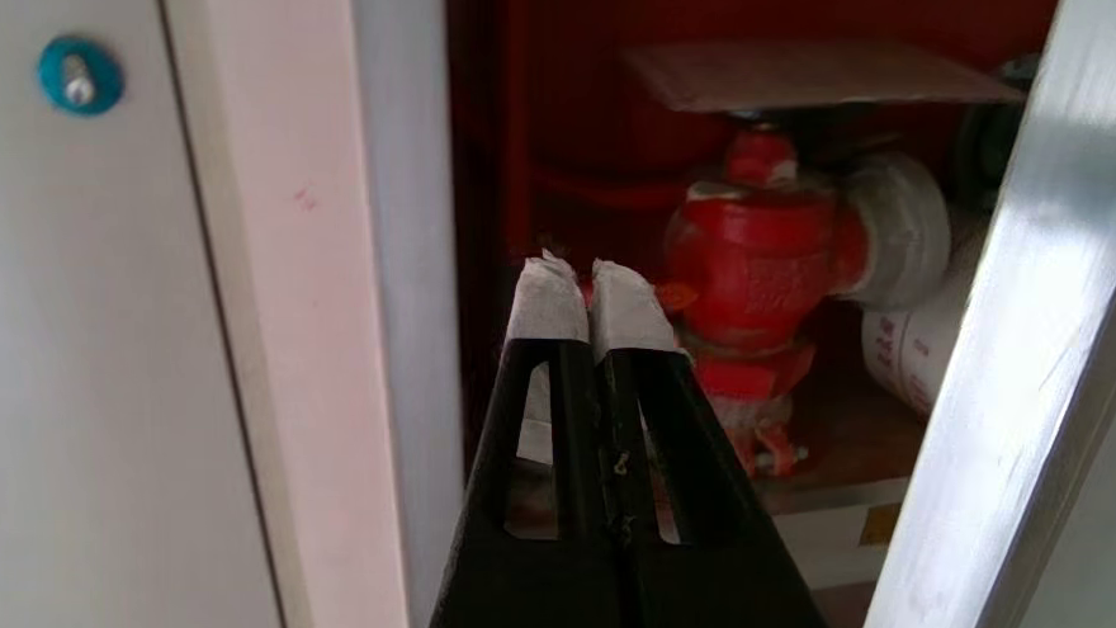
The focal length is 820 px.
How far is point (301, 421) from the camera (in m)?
0.634
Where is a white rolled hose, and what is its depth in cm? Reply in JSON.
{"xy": [916, 338], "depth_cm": 55.8}
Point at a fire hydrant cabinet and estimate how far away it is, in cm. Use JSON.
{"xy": [587, 14], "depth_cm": 52.3}
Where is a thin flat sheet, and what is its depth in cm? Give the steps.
Position in the image: (816, 74)
Endpoints: (643, 80), (970, 69)
Apparent size = sqrt((970 - 643)**2 + (80 - 69)**2) = 327 px
Actual size ~ 19.8 cm
Depth = focal length * actual size / apparent size = 820 * 19.8 / 327 = 49.7 cm
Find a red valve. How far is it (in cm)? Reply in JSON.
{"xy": [752, 253], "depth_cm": 49.7}
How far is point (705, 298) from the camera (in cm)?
51.3
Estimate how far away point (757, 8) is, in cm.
54.1
